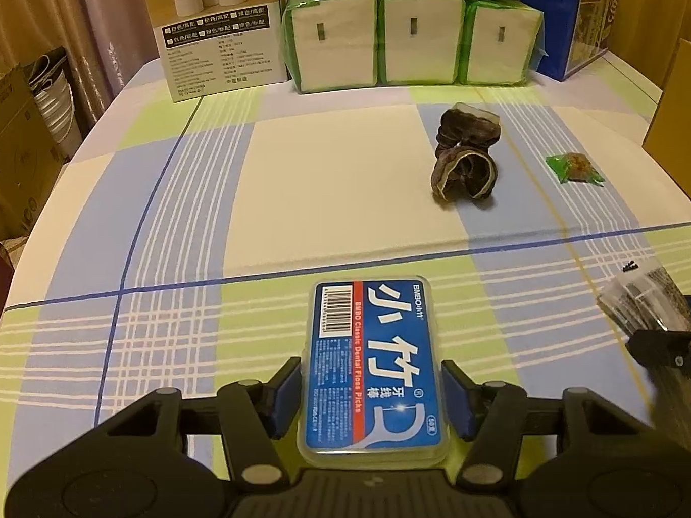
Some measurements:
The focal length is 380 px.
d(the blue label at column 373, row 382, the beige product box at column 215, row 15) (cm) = 35.4
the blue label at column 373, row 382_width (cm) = 4.7
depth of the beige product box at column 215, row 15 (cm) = 27.5
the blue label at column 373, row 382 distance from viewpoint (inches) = 5.3
